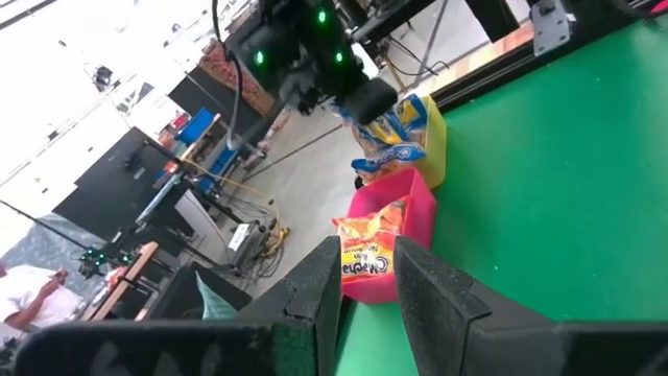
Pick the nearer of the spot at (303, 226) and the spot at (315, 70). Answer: the spot at (315, 70)
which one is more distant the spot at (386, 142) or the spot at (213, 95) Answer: the spot at (213, 95)
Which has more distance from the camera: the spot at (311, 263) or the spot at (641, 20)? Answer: the spot at (641, 20)
